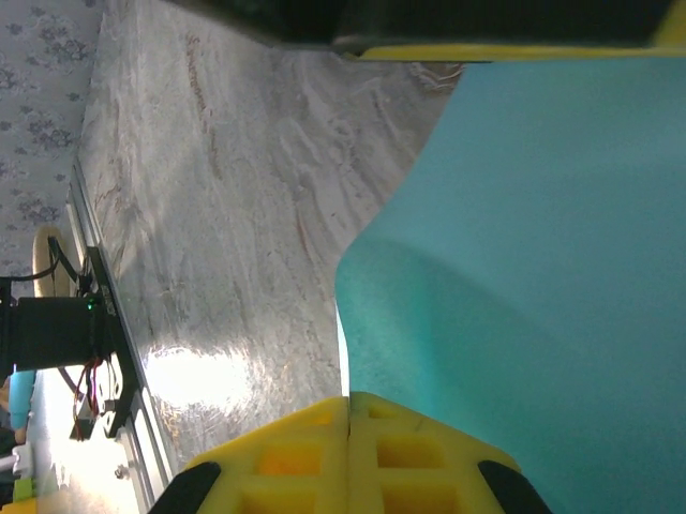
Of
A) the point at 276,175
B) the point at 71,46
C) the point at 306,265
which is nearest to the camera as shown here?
the point at 306,265

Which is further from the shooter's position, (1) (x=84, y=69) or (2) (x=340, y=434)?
(1) (x=84, y=69)

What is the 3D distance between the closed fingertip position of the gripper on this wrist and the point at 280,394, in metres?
0.087

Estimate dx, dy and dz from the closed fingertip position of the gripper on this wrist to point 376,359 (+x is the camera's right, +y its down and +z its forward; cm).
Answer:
(0.9, -0.3, 3.8)

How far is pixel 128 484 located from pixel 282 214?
27.3 cm

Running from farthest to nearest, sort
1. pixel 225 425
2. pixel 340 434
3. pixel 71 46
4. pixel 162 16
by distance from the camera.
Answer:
1. pixel 71 46
2. pixel 162 16
3. pixel 225 425
4. pixel 340 434

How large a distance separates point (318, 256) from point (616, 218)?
9.9cm

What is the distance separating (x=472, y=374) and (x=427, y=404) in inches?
0.68

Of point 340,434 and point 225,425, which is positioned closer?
point 340,434

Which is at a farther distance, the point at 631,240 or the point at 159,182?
the point at 159,182

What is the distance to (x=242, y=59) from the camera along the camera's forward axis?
21.6 cm

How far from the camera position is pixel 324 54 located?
0.164 meters

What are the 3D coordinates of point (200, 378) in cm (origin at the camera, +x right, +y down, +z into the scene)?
(-7.9, 6.7, 23.1)

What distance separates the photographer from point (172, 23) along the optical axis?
1.002 feet

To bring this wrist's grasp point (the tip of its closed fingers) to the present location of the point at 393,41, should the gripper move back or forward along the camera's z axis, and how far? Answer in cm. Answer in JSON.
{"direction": "back", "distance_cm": 4.7}

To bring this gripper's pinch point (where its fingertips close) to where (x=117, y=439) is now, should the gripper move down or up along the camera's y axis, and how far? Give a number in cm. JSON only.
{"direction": "down", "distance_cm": 11.4}

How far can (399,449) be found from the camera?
7.2 cm

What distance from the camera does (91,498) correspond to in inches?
15.54

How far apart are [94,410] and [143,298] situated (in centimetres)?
12.3

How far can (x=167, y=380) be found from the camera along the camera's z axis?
0.886ft

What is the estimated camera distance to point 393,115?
13.5 cm

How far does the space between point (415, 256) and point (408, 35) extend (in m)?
0.083

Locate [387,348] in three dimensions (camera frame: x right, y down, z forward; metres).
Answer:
(0.013, 0.028, 0.129)

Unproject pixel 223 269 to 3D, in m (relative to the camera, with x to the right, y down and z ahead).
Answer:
(-0.063, 0.006, 0.218)

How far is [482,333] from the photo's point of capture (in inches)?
4.24

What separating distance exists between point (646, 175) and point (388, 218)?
69 millimetres

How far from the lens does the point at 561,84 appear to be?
0.314ft
